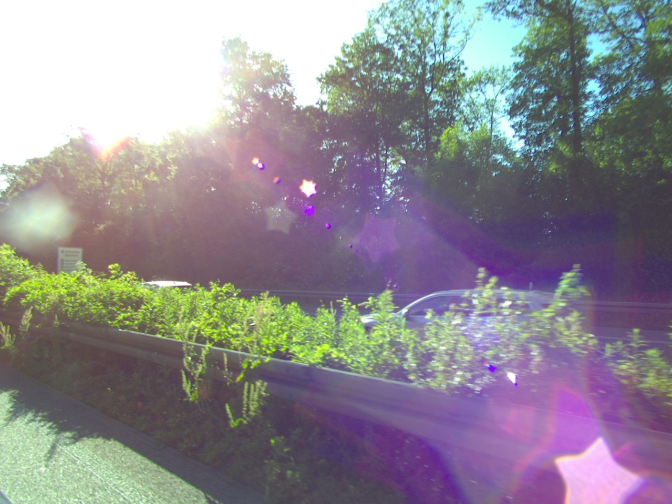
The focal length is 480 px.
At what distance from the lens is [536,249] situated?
18944mm

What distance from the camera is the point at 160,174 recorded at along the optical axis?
55110mm

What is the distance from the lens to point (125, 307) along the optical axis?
715 cm

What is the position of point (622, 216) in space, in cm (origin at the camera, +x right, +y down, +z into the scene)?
(974, -117, 1555)

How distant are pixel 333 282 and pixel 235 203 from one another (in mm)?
15564

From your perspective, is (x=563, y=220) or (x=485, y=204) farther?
(x=485, y=204)

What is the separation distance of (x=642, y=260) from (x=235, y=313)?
1518 centimetres

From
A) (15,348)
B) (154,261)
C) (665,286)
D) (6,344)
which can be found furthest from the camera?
(154,261)

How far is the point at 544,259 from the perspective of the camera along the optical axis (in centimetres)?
1818

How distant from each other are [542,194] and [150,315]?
19802 mm

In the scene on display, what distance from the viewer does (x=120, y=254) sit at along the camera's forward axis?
50.5 metres

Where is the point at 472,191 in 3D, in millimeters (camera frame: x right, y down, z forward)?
(5894, -2530, 20208)

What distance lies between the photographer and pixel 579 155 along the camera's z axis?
682 inches

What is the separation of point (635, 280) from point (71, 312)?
16855 mm

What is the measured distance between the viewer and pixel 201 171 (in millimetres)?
36841

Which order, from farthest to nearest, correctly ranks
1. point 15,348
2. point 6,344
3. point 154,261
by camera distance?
point 154,261 > point 6,344 > point 15,348

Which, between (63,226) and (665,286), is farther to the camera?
(63,226)

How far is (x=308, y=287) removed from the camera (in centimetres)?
2871

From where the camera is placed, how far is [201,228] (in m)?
36.3

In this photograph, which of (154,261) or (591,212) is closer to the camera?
(591,212)

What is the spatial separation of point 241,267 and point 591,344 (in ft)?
97.8

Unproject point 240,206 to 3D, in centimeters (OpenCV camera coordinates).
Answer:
(-722, -334, 3698)

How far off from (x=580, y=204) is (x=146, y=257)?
3980 cm
